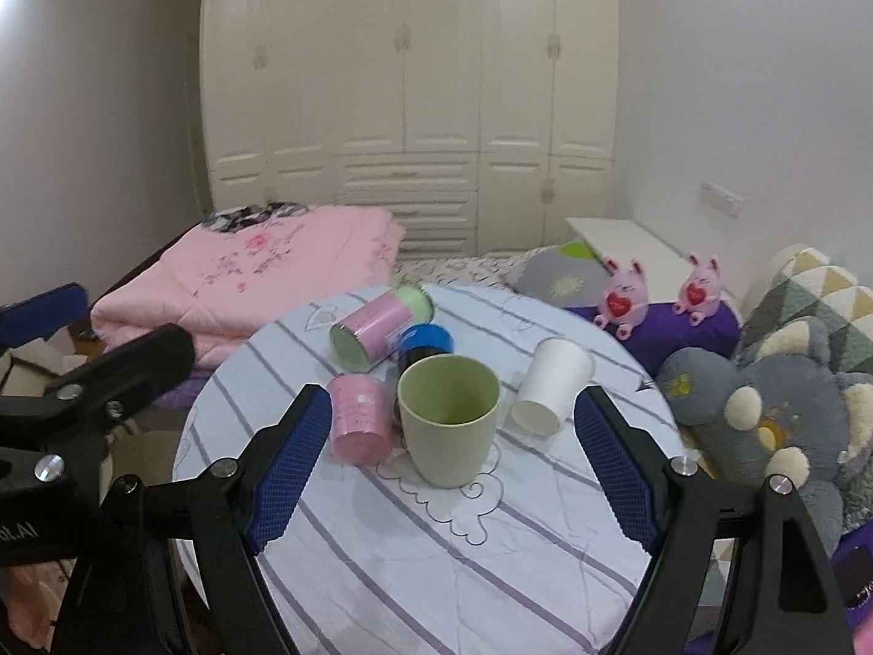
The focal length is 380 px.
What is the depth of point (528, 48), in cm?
168.1
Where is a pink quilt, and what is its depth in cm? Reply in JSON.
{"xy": [219, 285], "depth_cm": 94.5}
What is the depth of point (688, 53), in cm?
110.9
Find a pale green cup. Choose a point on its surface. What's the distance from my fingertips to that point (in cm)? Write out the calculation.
Where the fingertips would meet: pixel (454, 397), depth: about 12.9 cm
Pale green cup: pixel (449, 394), depth: about 31.7 cm
Ahead = object depth - fingertip depth = 31.7 - 12.9 = 18.8 cm
Right of the fingertips: about -0.2 cm
Down from the fingertips: about 5.0 cm
Total distance = sqrt(ahead^2 + right^2 + down^2) = sqrt(18.8^2 + (-0.2)^2 + 5.0^2) = 19.5 cm
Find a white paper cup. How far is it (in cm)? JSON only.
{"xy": [562, 366], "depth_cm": 36.3}
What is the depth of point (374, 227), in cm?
146.8
